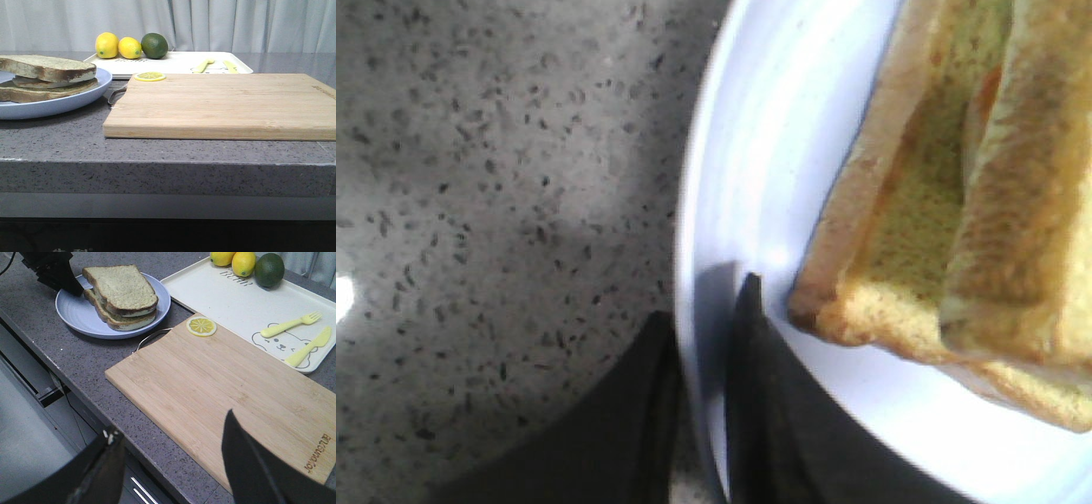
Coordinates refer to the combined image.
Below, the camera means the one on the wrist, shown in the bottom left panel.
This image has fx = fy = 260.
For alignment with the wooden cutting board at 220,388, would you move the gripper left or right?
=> I'm going with right.
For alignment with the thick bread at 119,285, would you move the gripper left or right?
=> I'm going with left.
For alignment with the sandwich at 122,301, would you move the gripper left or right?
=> I'm going with left.
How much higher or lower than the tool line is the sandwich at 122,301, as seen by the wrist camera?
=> A correction of 0.024 m up.
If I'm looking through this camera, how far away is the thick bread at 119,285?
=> That's 0.502 m.
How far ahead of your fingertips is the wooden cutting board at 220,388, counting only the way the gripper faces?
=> About 0.273 m.
